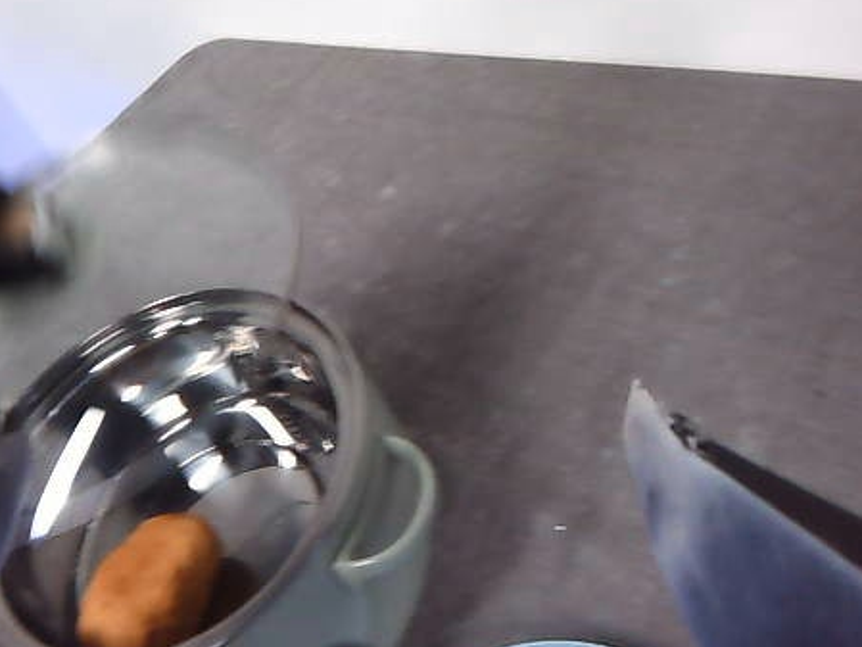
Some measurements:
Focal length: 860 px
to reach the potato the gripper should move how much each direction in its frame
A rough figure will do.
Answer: 4 inches left, 10 inches down and 9 inches forward in the gripper frame.
